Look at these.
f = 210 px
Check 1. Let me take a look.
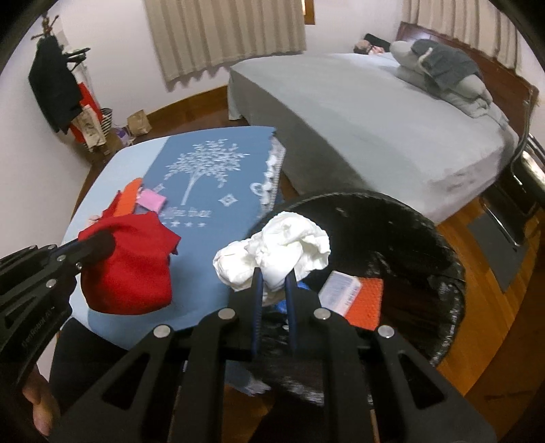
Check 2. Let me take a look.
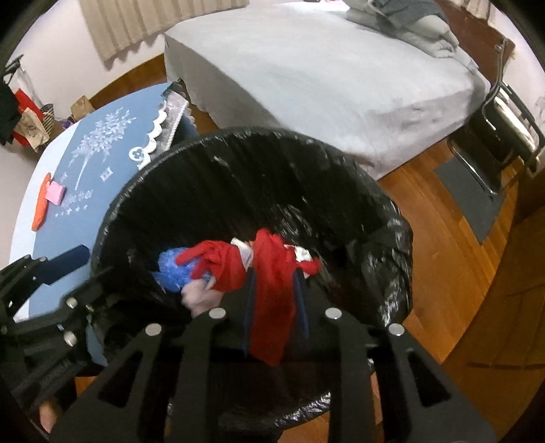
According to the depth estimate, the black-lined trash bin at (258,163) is 268 millimetres from the camera.
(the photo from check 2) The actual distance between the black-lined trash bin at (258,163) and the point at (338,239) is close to 139 millimetres.
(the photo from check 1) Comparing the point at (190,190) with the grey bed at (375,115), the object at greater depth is the grey bed at (375,115).
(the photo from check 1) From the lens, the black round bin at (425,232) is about 279 millimetres away.
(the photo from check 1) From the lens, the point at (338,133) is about 585 millimetres away.
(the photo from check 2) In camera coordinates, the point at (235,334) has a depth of 69 millimetres.
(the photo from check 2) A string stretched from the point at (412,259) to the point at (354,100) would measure 352 millimetres.
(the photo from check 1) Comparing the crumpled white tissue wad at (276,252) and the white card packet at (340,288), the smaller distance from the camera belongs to the crumpled white tissue wad.
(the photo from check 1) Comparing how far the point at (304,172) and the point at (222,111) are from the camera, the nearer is the point at (304,172).
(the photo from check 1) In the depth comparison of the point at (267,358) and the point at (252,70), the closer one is the point at (267,358).
